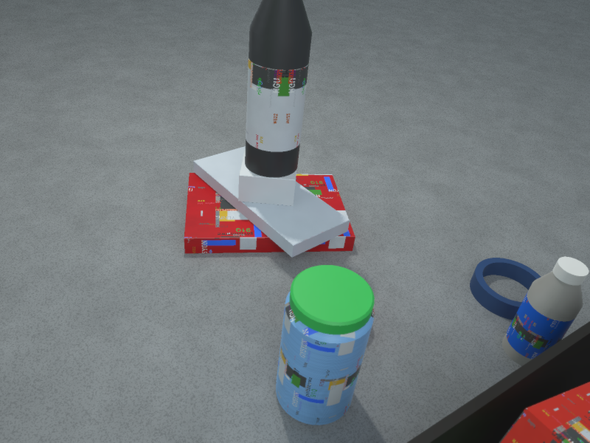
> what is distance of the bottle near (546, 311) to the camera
51 cm
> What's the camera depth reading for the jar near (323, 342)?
40 cm
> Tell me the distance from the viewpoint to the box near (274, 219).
66 cm
